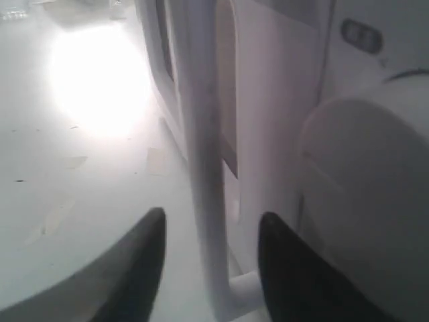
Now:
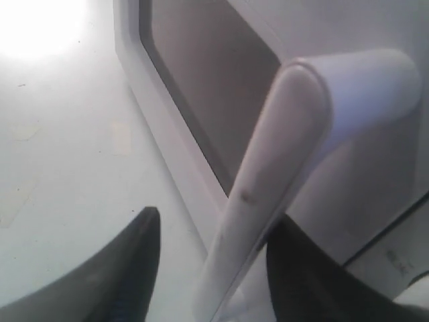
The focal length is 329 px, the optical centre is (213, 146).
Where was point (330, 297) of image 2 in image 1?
on the gripper
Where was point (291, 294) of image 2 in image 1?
on the gripper
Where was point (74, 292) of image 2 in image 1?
on the gripper
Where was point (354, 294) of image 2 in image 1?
on the gripper
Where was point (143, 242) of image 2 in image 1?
on the gripper
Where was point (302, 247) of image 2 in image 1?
on the gripper
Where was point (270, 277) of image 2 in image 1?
on the gripper
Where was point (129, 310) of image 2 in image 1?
on the gripper
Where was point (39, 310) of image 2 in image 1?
on the gripper
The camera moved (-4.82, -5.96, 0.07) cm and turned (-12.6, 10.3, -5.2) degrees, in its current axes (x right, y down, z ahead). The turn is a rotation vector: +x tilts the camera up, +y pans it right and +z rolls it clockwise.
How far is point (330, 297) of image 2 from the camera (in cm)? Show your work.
Match in image 1: it moves with the camera, so can't triangulate
Depth by eye ≈ 6.8 cm
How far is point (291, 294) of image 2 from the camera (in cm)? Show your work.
Match in image 1: it moves with the camera, so can't triangulate
Depth by eye ≈ 8.4 cm
